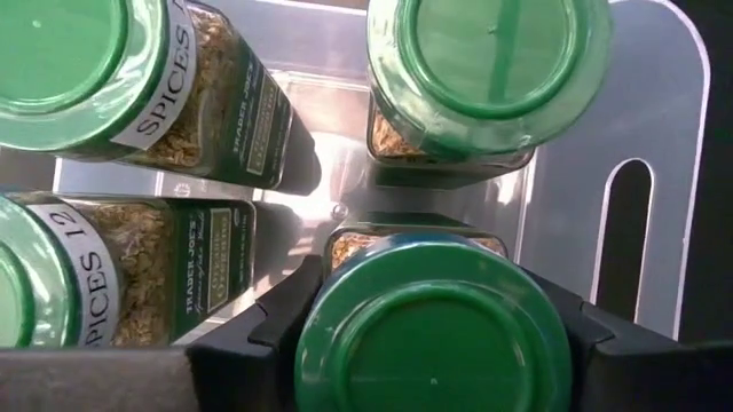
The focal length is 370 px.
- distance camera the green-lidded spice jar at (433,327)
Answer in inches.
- About 2.3 inches.
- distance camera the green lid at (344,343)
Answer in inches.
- About 2.3 inches.
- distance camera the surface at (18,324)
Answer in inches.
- About 2.4 inches.
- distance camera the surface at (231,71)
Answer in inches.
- About 3.8 inches.
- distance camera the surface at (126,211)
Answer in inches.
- About 3.5 inches.
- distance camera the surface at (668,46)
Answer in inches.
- About 3.9 inches.
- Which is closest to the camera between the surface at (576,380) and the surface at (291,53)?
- The surface at (576,380).
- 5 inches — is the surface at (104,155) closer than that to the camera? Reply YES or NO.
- YES.
